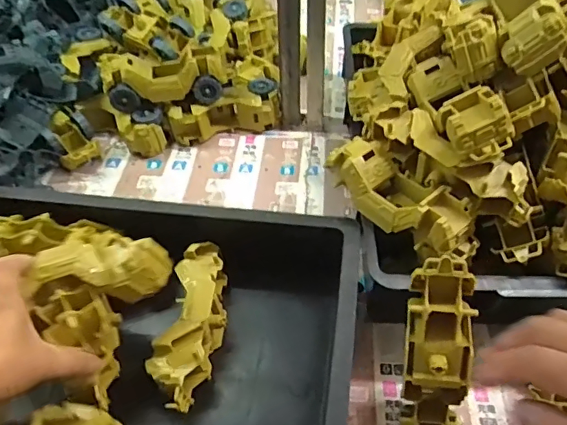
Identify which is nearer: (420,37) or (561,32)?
(561,32)

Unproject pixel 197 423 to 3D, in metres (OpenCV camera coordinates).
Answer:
(-0.082, 0.204, 0.466)

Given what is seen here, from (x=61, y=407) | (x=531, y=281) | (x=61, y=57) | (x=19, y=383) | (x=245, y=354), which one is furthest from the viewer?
(x=61, y=57)

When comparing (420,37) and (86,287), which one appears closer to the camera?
(86,287)

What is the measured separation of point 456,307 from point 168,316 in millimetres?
305

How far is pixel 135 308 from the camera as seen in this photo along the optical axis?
0.53 metres

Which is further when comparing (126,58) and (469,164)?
(126,58)

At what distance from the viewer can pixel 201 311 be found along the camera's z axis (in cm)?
47.6

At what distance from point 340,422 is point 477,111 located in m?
0.30

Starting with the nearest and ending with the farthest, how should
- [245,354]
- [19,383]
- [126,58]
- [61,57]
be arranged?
[19,383]
[245,354]
[126,58]
[61,57]

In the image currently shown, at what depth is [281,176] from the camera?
693 millimetres

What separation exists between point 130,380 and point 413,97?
0.42 meters

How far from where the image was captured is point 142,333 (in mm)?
528

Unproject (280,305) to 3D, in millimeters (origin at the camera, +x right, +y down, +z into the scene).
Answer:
(-3, 110, 569)

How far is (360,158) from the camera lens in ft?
1.60

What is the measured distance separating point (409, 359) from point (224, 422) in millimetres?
190

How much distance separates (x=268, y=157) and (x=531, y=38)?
381mm

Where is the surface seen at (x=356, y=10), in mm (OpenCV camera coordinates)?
(152, -408, 1016)

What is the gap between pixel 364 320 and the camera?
532 millimetres

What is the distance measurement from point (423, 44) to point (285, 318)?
0.34 m

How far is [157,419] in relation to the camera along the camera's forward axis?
47.0 centimetres

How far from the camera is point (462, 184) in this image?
45.3 cm

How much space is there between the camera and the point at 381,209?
1.574 feet
